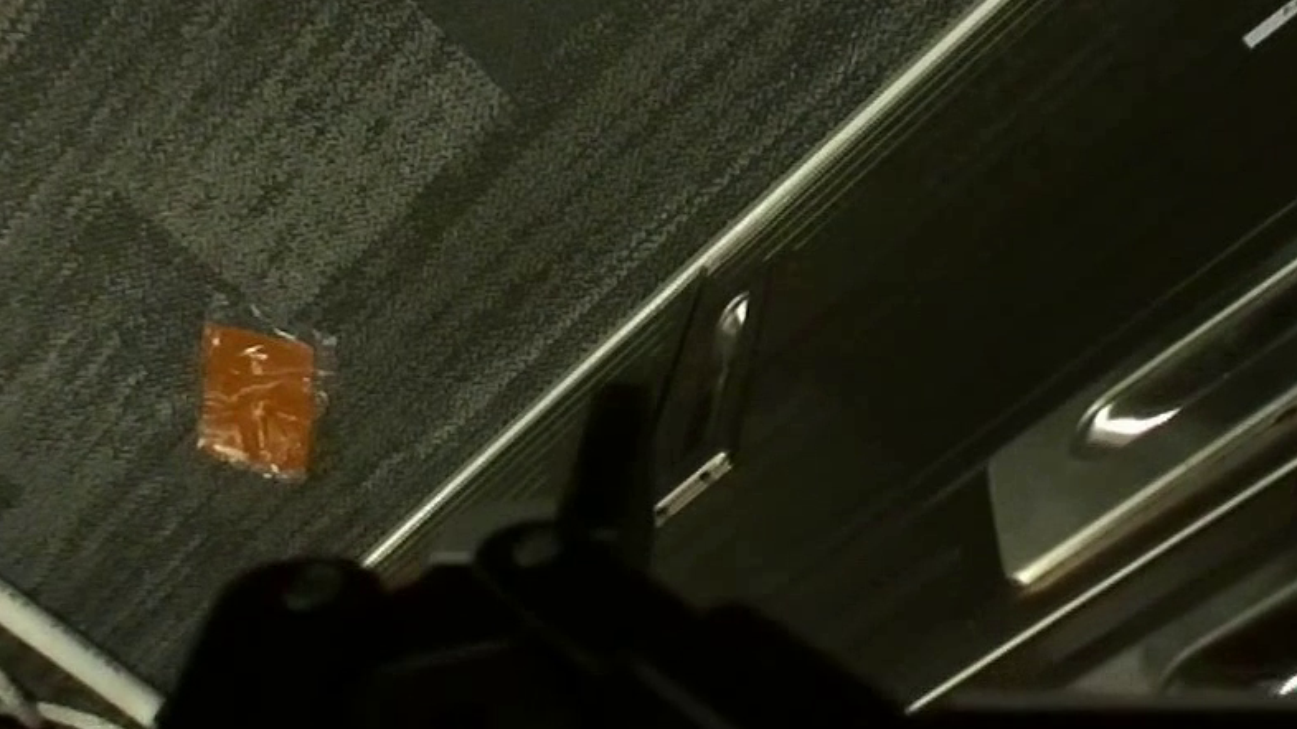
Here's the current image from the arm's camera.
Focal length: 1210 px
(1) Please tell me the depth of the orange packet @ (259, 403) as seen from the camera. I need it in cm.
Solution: 115.7 cm
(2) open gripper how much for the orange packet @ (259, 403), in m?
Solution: 0.114 m
